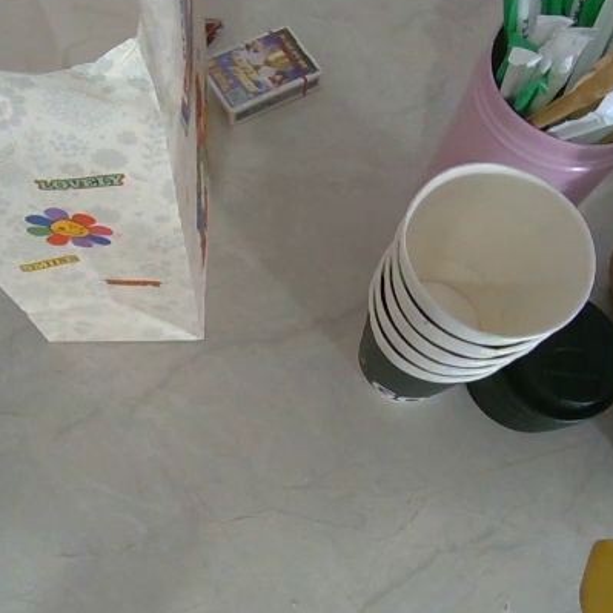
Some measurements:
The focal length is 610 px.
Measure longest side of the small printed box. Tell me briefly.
Probably 8.7 cm.
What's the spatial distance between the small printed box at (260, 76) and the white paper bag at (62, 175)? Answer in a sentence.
I get 30.3 cm.
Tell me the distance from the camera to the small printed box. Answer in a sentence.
I'd estimate 49.3 cm.
